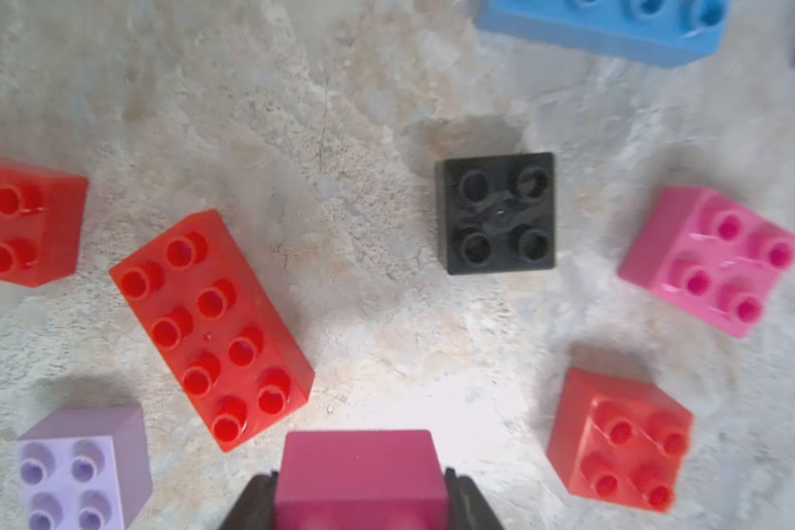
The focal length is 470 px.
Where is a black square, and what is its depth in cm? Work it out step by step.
Pixel: (500, 212)
Edges: (495, 156), (501, 272)
Size in the image = sqrt((501 - 495)^2 + (272 - 156)^2) = 116 px
Actual size ≈ 3.0 cm
Depth = focal length * actual size / size in the image = 470 * 3.0 / 116 = 12.2 cm
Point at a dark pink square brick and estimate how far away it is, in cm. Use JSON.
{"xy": [361, 485], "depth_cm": 8.0}
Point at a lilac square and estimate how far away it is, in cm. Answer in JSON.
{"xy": [83, 469], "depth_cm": 14.0}
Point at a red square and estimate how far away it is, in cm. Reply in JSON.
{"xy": [619, 442], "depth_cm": 13.4}
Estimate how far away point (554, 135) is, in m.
0.140
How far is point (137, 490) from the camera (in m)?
0.151
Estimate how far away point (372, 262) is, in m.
0.146
